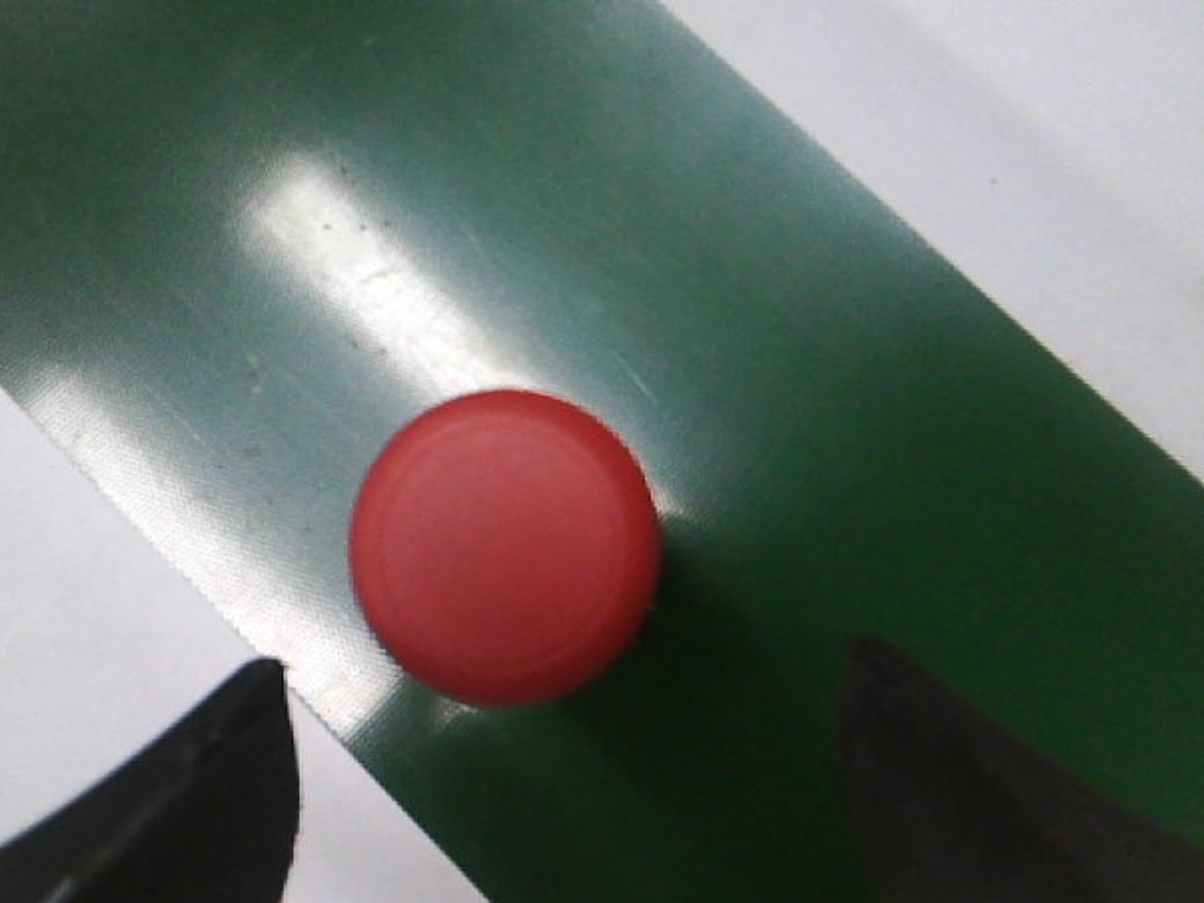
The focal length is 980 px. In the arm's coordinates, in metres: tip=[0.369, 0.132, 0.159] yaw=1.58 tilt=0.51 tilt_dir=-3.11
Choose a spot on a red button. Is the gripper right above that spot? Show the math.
Red button: pixel (506, 538)
Spot straight below the gripper: (585, 680)
Gap right in the picture ≈ -0.008 m
Gap up in the picture ≈ 0.021 m
Picture right, in the arm's axes = (cos(yaw), sin(yaw)) = (cos(1.58), sin(1.58)) = (-0.009, 1.000)
Picture up, in the arm's axes = (-sin(yaw), cos(yaw)) = (-1.000, -0.009)
Move = gap right · picture right + gap up · picture up = -0.008 · (-0.009, 1.000) + 0.021 · (-1.000, -0.009) = (-0.021, -0.008) m
Goal = tip + move = (0.369, 0.132) + (-0.021, -0.008) = (0.348, 0.124) m
Length of the move = √((-0.021)² + (-0.008)²) = 0.022 m
Lined up (within 0.02 m)? 0.022 ≥ 0.02, so no
